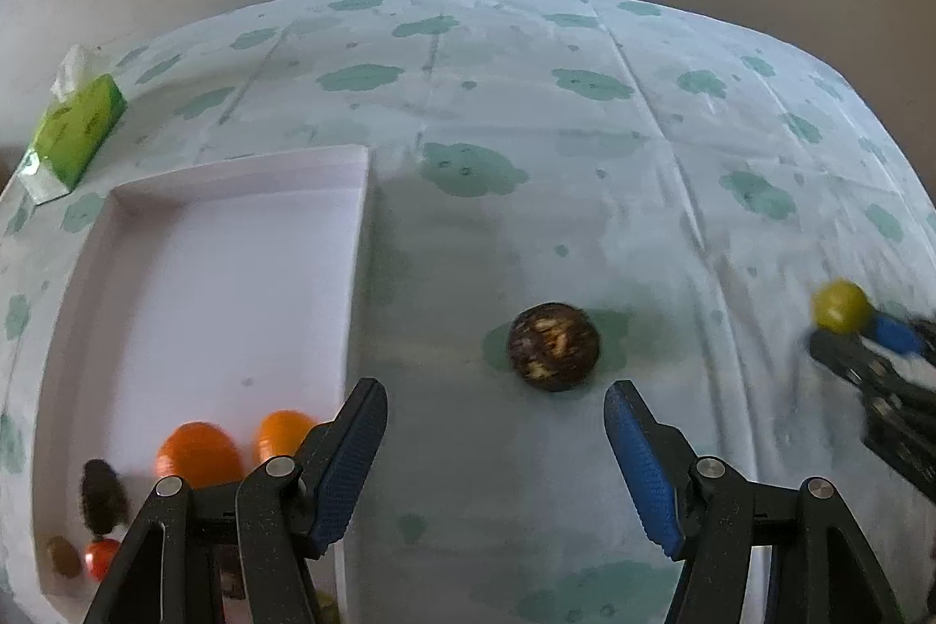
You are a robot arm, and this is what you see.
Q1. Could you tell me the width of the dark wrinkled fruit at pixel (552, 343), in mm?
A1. Maybe 39 millimeters.

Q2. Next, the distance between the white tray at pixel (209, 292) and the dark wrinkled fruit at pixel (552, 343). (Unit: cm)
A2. It comes to 18.2 centimeters.

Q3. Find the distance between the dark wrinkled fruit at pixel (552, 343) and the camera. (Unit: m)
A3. Approximately 0.162 meters.

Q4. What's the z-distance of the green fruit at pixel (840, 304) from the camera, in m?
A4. Looks like 0.146 meters.

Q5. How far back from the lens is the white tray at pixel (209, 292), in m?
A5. Roughly 0.186 meters from the viewpoint.

